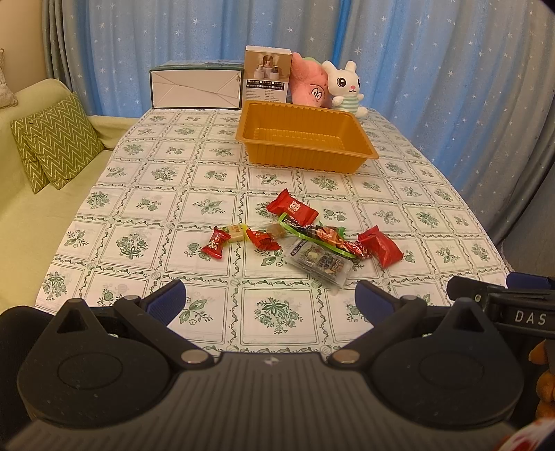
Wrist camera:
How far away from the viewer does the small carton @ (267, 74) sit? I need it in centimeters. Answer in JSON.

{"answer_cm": 66.6}

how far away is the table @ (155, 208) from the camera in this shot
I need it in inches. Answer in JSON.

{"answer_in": 15.3}

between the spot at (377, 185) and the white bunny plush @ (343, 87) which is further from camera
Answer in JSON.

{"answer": "white bunny plush @ (343, 87)"}

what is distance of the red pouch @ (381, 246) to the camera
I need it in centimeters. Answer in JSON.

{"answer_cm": 34.1}

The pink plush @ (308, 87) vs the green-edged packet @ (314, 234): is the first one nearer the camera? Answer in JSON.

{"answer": false}

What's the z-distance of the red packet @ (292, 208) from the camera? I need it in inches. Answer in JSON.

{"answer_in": 15.1}

